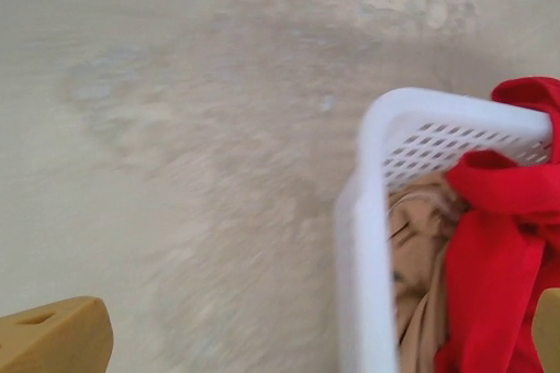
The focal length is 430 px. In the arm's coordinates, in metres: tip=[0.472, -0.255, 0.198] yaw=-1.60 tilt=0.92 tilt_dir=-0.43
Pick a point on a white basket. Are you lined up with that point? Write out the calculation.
White basket: at (417, 131)
Going straight down, the gripper lands at: (173, 313)
Gap right in the picture ~ 0.107 m
Gap up in the picture ~ 0.099 m
Picture right, in the arm's axes = (cos(yaw), sin(yaw)) = (cos(-1.60), sin(-1.60)) = (-0.029, -1.000)
Picture up, in the arm's axes = (-sin(yaw), cos(yaw)) = (1.000, -0.029)
Move = gap right * picture right + gap up * picture up = 0.107 * (-0.029, -1.000) + 0.099 * (1.000, -0.029) = (0.096, -0.110) m
New position = tip + move = (0.472, -0.255) + (0.096, -0.110) = (0.568, -0.365) m
Distance to move = sqrt(0.096**2 + (-0.110)**2) = 0.146 m
Lined up (within 0.02 m)? 0.146 >= 0.02, so no
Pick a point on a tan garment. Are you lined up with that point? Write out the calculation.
Tan garment: at (426, 210)
Going straight down, the gripper lands at: (173, 313)
Gap right in the picture ~ 0.144 m
Gap up in the picture ~ 0.066 m
Picture right, in the arm's axes = (cos(yaw), sin(yaw)) = (cos(-1.60), sin(-1.60)) = (-0.029, -1.000)
Picture up, in the arm's axes = (-sin(yaw), cos(yaw)) = (1.000, -0.029)
Move = gap right * picture right + gap up * picture up = 0.144 * (-0.029, -1.000) + 0.066 * (1.000, -0.029) = (0.062, -0.146) m
New position = tip + move = (0.472, -0.255) + (0.062, -0.146) = (0.534, -0.401) m
Distance to move = sqrt(0.062**2 + (-0.146)**2) = 0.159 m
Lined up (within 0.02 m)? 0.159 >= 0.02, so no
